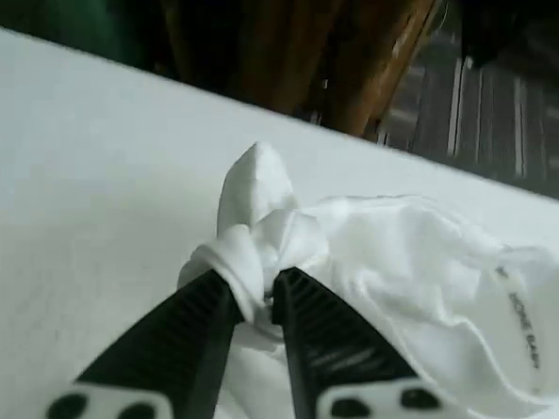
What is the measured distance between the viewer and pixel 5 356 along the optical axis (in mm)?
354

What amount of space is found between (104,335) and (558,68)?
6.433ft

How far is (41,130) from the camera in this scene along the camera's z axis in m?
0.46

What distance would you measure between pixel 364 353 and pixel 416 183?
40.3 centimetres

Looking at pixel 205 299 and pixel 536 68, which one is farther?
pixel 536 68

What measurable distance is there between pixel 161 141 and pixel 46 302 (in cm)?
19.6

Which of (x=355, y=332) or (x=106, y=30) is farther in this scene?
(x=106, y=30)

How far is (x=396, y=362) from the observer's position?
0.09 meters

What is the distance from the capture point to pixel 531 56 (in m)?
1.73

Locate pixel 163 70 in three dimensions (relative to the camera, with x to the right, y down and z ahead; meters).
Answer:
(-0.439, -0.528, 1.615)

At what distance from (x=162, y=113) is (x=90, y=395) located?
0.45 metres

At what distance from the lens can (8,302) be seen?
0.38 m

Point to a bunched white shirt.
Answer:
(375,256)

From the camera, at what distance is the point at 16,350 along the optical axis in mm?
357

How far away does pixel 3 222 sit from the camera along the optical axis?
410 millimetres

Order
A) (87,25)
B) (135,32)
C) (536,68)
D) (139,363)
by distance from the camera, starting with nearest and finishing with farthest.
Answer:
1. (139,363)
2. (87,25)
3. (135,32)
4. (536,68)

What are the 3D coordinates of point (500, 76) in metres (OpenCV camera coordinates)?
(0.852, -0.514, 1.647)

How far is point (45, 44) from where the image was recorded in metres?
0.52
